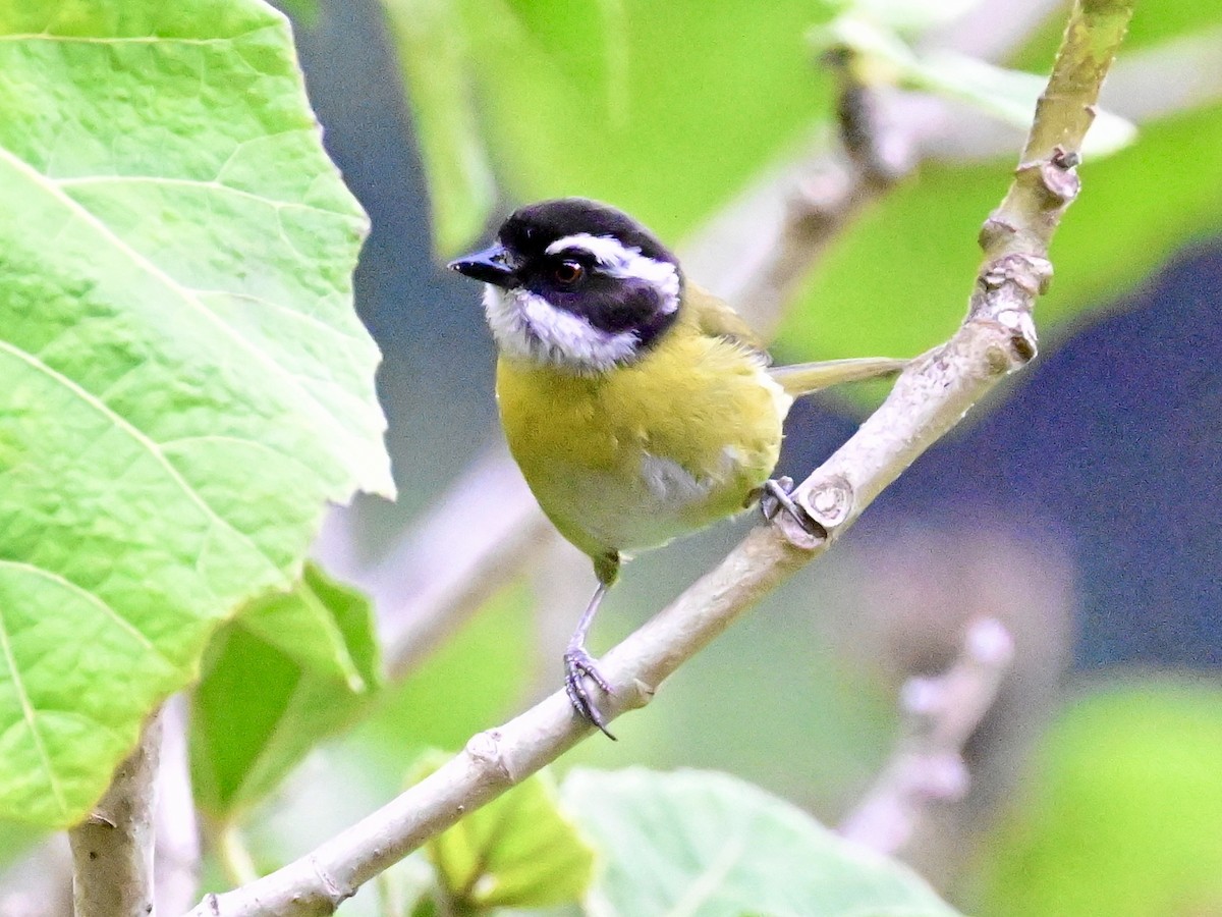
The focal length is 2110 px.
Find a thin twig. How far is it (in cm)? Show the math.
Position in the image: (933, 742)
Edge pixels: (872, 848), (1001, 625)
Apparent size = √((1001 − 872)² + (848 − 625)²) = 258 px
Real size ≈ 5.3 cm
Depth = focal length × real size / apparent size = 2110 × 5.3 / 258 = 43.3 cm
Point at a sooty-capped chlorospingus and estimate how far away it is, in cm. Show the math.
Position in the image: (629, 389)
Edge pixels: (560, 202), (607, 734)
Apparent size = √((607 − 560)² + (734 − 202)²) = 534 px
Real size ≈ 10.5 cm
Depth = focal length × real size / apparent size = 2110 × 10.5 / 534 = 41.5 cm
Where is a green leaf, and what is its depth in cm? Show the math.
Position in the image: (279, 689)
Edge pixels: (201, 806), (349, 588)
Apparent size = √((349 − 201)² + (806 − 588)²) = 263 px
Real size ≈ 4.3 cm
Depth = focal length × real size / apparent size = 2110 × 4.3 / 263 = 34.5 cm
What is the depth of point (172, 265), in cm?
27.3
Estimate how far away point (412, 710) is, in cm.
48.6
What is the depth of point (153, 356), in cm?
26.5
